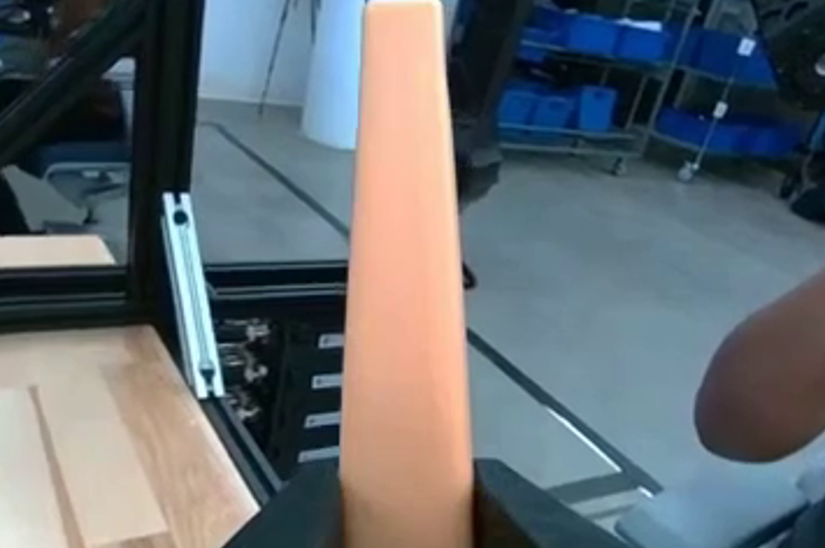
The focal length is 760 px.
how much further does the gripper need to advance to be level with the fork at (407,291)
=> Approximately 0.008 m.
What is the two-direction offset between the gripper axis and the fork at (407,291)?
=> Left by 0.001 m, up by 0.029 m.
